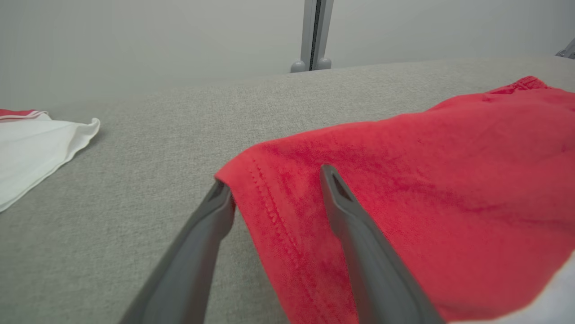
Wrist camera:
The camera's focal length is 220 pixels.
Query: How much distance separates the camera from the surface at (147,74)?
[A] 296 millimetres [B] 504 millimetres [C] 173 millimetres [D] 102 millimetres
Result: [B] 504 millimetres
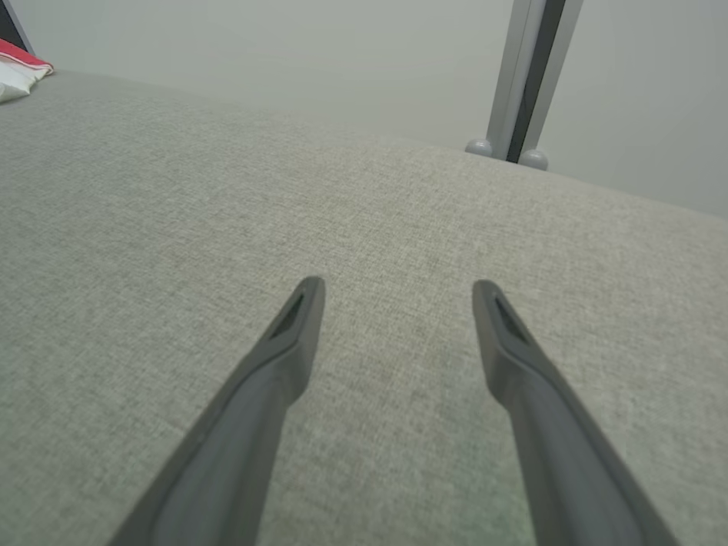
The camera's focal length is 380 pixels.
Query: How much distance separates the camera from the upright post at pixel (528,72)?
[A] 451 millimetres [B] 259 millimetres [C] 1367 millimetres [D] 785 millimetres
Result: [A] 451 millimetres
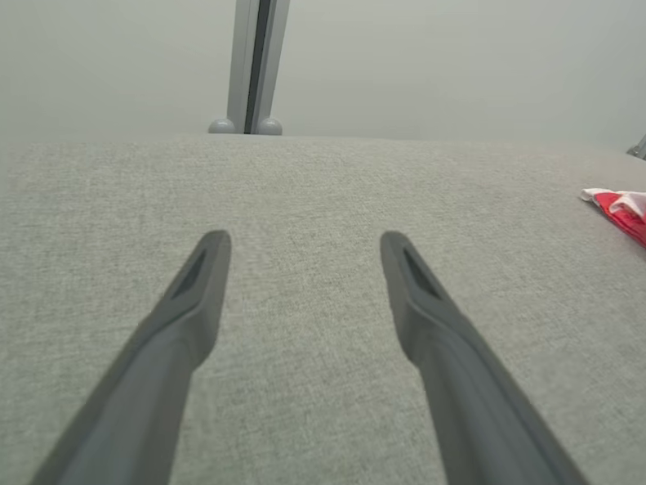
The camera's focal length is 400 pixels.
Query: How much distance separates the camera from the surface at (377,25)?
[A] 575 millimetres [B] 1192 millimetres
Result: [A] 575 millimetres
